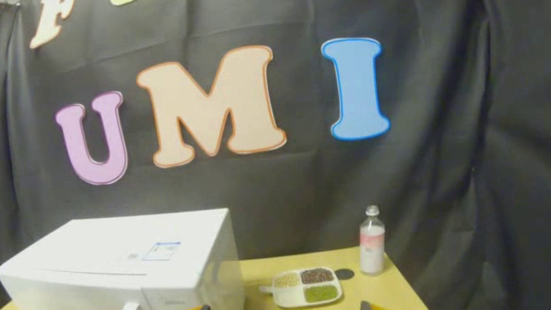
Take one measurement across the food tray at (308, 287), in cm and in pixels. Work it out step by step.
Physical size: about 16.8 cm
Opposite edges: (271, 292), (341, 284)
Size in the image = sqrt((341 - 271)^2 + (292 - 284)^2) = 70 px
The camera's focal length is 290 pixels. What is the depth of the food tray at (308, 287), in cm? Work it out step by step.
Depth = focal length * physical size / size in the image = 290 * 16.8 / 70 = 69.6 cm
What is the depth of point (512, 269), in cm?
63.4
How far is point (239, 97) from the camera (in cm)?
70.9
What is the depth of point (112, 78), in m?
0.69
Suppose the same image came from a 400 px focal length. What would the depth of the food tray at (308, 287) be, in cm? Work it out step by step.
Depth = focal length * physical size / size in the image = 400 * 16.8 / 70 = 96.0 cm
